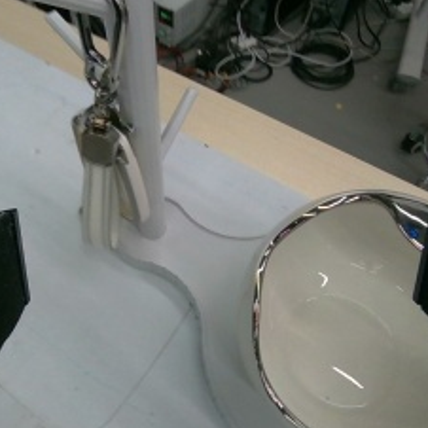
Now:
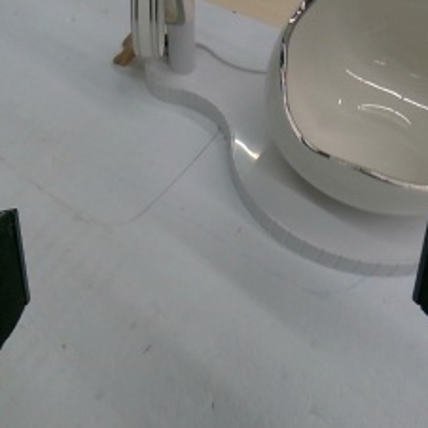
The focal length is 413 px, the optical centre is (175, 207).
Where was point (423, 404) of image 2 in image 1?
out of view
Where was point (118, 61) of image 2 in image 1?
[82, 212]
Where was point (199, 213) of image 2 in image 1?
[170, 419]
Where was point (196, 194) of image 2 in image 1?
[166, 394]
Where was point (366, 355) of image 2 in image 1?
out of view
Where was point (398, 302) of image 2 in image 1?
out of view
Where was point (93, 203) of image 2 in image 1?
[57, 408]
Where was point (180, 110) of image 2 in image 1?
[150, 279]
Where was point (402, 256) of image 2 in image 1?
out of view
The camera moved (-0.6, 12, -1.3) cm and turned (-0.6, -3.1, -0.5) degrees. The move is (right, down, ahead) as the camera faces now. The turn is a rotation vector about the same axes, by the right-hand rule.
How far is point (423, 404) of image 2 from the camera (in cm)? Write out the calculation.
In image 1: out of view, so can't triangulate
Depth ≈ 19.4 cm
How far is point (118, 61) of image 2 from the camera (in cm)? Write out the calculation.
In image 1: (82, 212)
Lens distortion: small
With the camera's turn undone = (82, 212) rotated by (0.6, 3.1, 0.5) degrees = (105, 207)
Parallax in y = 207 - 61 = 146 px
Pixels from centre = 207 - 207 = 0 px
Depth = (focal length × move down - pixels from centre × move ahead) / parallax = (413 × 12 - 0 × (-1.3)) / 146 = (4956 - 0) / 146 = 4956 / 146 = 33.9 cm
